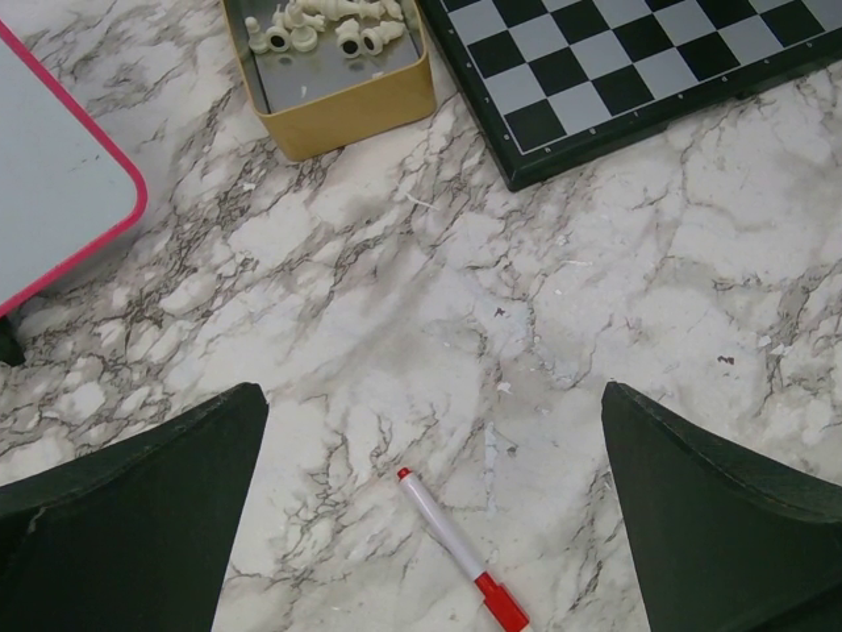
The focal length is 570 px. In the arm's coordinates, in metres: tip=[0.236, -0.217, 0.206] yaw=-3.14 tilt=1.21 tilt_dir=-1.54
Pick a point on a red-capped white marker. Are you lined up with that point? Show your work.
Red-capped white marker: pixel (505, 605)
Going straight down, the gripper lands at: (470, 465)
Offset right in the image ≈ 0.019 m
Offset up in the image ≈ -0.072 m
Image right, in the arm's axes = (cos(yaw), sin(yaw)) = (cos(-3.14), sin(-3.14)) = (-1.000, -0.002)
Image up, in the arm's axes = (-sin(yaw), cos(yaw)) = (0.002, -1.000)
Move = offset right × image right + offset up × image up = 0.019 × (-1.000, -0.002) + (-0.072) × (0.002, -1.000) = (-0.019, 0.072) m
Target = tip + move = (0.236, -0.217) + (-0.019, 0.072) = (0.217, -0.145) m
Length of the move = √((-0.019)² + 0.072²) = 0.074 m
Lined up (within 0.02 m)? 0.074 ≥ 0.02, so no
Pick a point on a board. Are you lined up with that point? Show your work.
Board: pixel (579, 71)
Going straight down, the gripper lands at: (470, 465)
Offset right in the image ≈ 0.077 m
Offset up in the image ≈ 0.253 m
Image right, in the arm's axes = (cos(yaw), sin(yaw)) = (cos(-3.14), sin(-3.14)) = (-1.000, -0.002)
Image up, in the arm's axes = (-sin(yaw), cos(yaw)) = (0.002, -1.000)
Move = offset right × image right + offset up × image up = 0.077 × (-1.000, -0.002) + 0.253 × (0.002, -1.000) = (-0.076, -0.253) m
Target = tip + move = (0.236, -0.217) + (-0.076, -0.253) = (0.160, -0.470) m
Length of the move = √((-0.076)² + (-0.253)²) = 0.264 m
Lined up (within 0.02 m)? 0.264 ≥ 0.02, so no
